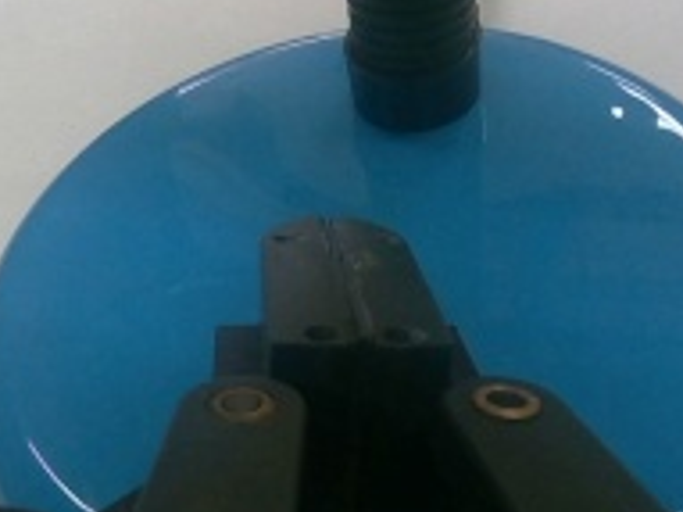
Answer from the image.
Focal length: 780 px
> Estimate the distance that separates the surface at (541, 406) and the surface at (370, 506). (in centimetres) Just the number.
2.0
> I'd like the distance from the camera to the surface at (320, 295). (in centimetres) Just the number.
8.9
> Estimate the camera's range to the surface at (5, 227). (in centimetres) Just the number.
17.9
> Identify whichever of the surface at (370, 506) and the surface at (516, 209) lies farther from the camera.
surface at (516, 209)
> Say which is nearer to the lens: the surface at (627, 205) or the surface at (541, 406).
surface at (541, 406)
